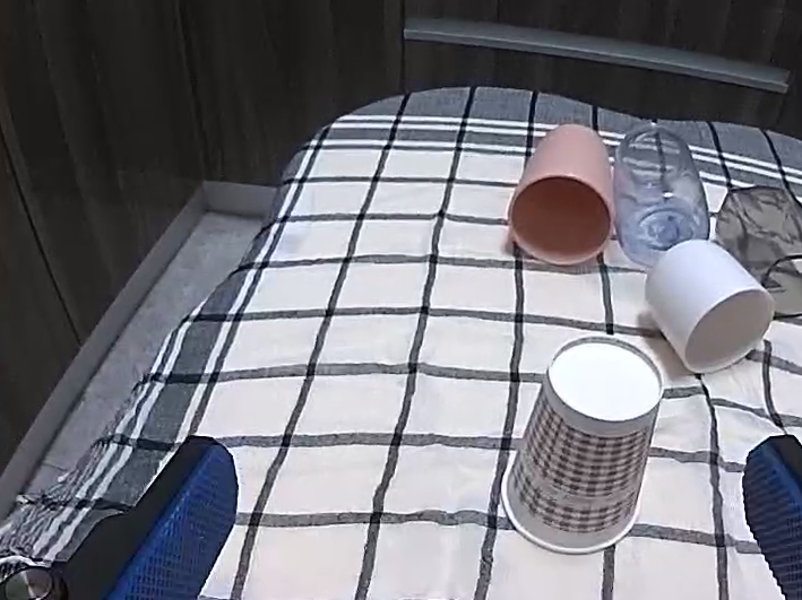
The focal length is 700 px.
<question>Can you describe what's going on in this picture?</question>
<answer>Several cups and clear containers sit on a cloth-covered table, with the blue-padded fingers of a gripper at the bottom edges and dark wood-look panels behind.</answer>
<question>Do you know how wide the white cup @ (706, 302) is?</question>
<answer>about 0.065 metres</answer>
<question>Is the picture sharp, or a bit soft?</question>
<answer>A bit soft</answer>
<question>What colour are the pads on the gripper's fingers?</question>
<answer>The pads on the gripper's fingers are blue.</answer>
